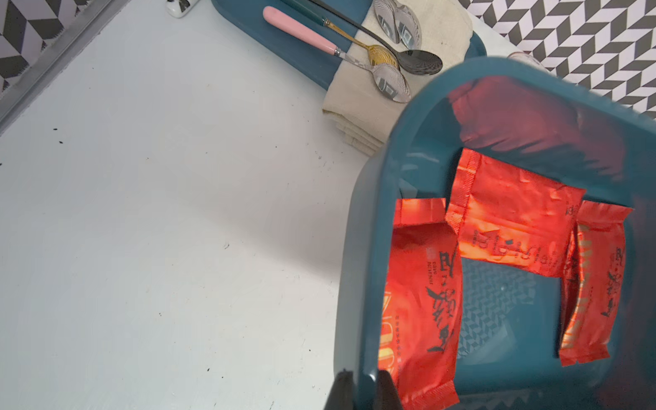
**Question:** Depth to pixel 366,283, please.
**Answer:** around 0.083 m

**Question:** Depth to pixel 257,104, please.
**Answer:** around 0.313 m

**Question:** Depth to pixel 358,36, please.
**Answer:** around 0.355 m

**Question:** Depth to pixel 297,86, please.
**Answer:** around 0.333 m

